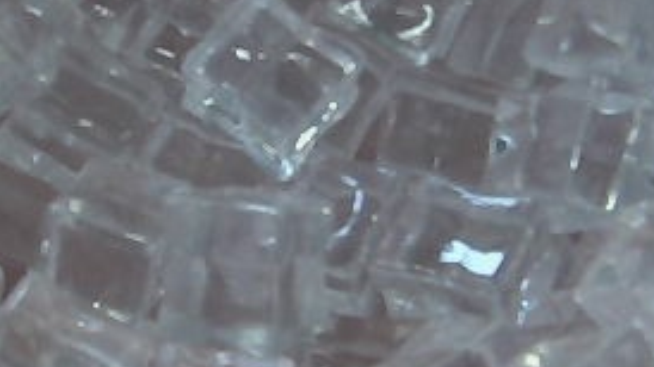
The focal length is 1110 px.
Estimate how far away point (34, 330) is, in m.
0.17
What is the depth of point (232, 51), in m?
0.19
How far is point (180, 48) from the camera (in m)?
0.21
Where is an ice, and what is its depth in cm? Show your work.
Position in the image: (299, 153)
Endpoints: (204, 39), (330, 132)
Size in pixels = √((330 - 204)² + (132 - 39)²) = 157 px
Actual size ≈ 2.7 cm
Depth = focal length · actual size / size in pixels = 1110 · 2.7 / 157 = 19.1 cm
